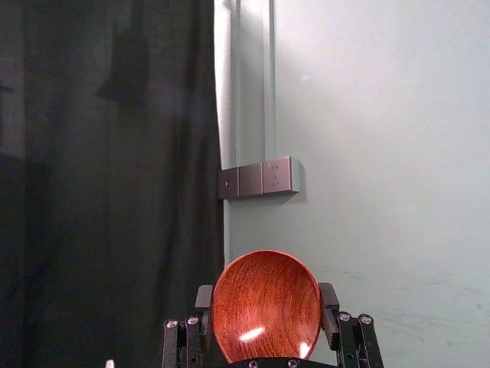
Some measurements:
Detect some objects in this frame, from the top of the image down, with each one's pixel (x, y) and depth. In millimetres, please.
gray wall socket: [280, 175]; 757 mm
black curtain: [111, 231]; 774 mm

